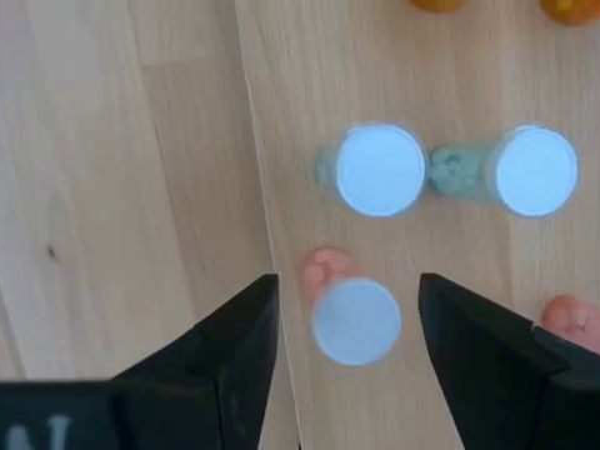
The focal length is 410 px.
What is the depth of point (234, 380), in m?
0.061
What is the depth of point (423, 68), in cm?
17.1
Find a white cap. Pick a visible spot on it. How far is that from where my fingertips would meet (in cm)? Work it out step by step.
Where the fingertips would meet: at (352, 293), depth ≈ 10.9 cm
White cap: at (355, 314), depth ≈ 11.6 cm
Ahead = object depth - fingertip depth = 11.6 - 10.9 = 0.7 cm
Right of the fingertips ≈ 0.2 cm
Down from the fingertips ≈ 0.7 cm
Distance = √(ahead² + right² + down²) = √(0.7² + 0.2² + 0.7²) = 1.0 cm
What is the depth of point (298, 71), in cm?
16.5
